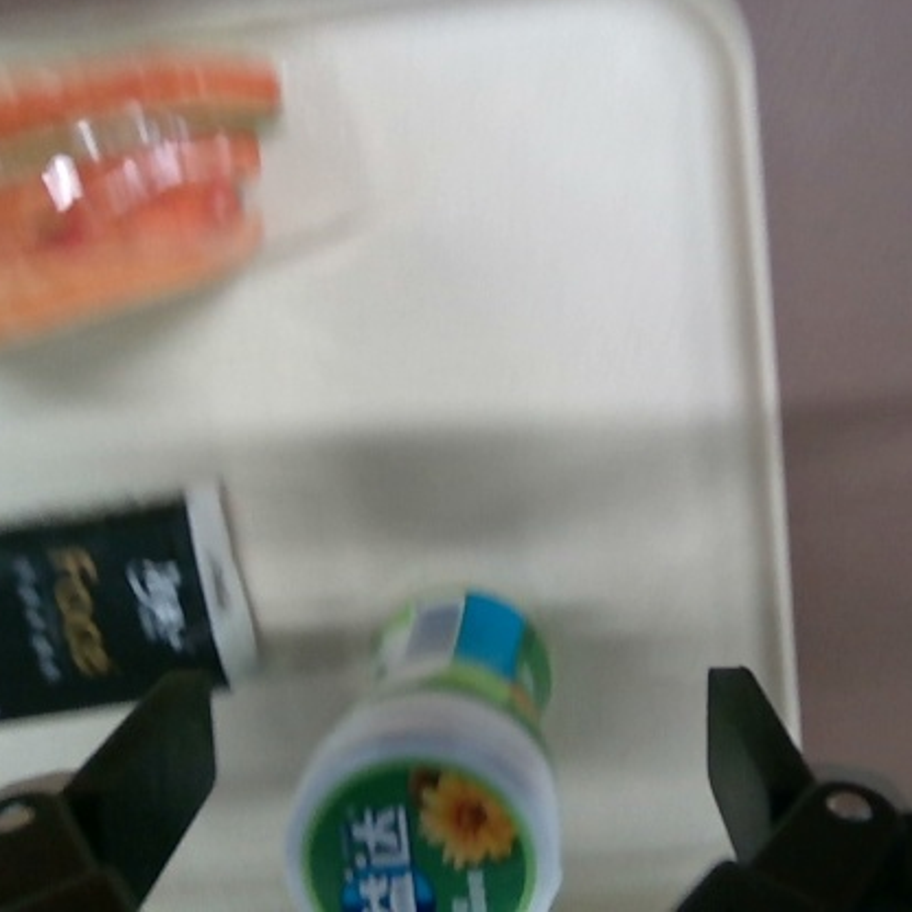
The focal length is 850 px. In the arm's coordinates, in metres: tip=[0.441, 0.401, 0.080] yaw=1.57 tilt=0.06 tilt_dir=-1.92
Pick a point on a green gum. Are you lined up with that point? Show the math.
Green gum: pixel (430, 821)
Where the gripper would land: (503, 544)
Gap right in the image ≈ -0.007 m
Gap up in the image ≈ -0.027 m
Image right, in the arm's axes = (cos(yaw), sin(yaw)) = (cos(1.57), sin(1.57)) = (0.001, 1.000)
Image up, in the arm's axes = (-sin(yaw), cos(yaw)) = (-1.000, 0.001)
Move = gap right * image right + gap up * image up = -0.007 * (0.001, 1.000) + (-0.027) * (-1.000, 0.001) = (0.027, -0.007) m
Goal = tip + move = (0.441, 0.401) + (0.027, -0.007) = (0.468, 0.394) m
Length of the move = sqrt(0.027^2 + (-0.007)^2) = 0.028 m
Lined up (within 0.02 m)? 0.028 >= 0.02, so no
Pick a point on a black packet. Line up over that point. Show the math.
Black packet: pixel (84, 599)
Where the gripper would land: (503, 544)
Gap right in the image ≈ -0.105 m
Gap up in the image ≈ -0.006 m
Image right, in the arm's axes = (cos(yaw), sin(yaw)) = (cos(1.57), sin(1.57)) = (0.001, 1.000)
Image up, in the arm's axes = (-sin(yaw), cos(yaw)) = (-1.000, 0.001)
Move = gap right * image right + gap up * image up = -0.105 * (0.001, 1.000) + (-0.006) * (-1.000, 0.001) = (0.006, -0.105) m
Goal = tip + move = (0.441, 0.401) + (0.006, -0.105) = (0.447, 0.296) m
Length of the move = sqrt(0.006^2 + (-0.105)^2) = 0.105 m
Lined up to begin with (within 0.02 m)? 0.105 >= 0.02, so no
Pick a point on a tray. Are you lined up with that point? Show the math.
Tray: pixel (641, 257)
Where the gripper would land: (503, 544)
Gap right in the image ≈ 0.038 m
Gap up in the image ≈ 0.079 m
Image right, in the arm's axes = (cos(yaw), sin(yaw)) = (cos(1.57), sin(1.57)) = (0.001, 1.000)
Image up, in the arm's axes = (-sin(yaw), cos(yaw)) = (-1.000, 0.001)
Move = gap right * image right + gap up * image up = 0.038 * (0.001, 1.000) + 0.079 * (-1.000, 0.001) = (-0.079, 0.038) m
Goal = tip + move = (0.441, 0.401) + (-0.079, 0.038) = (0.362, 0.439) m
Length of the move = sqrt((-0.079)^2 + 0.038^2) = 0.088 m
Lined up (within 0.02 m)? 0.088 >= 0.02, so no
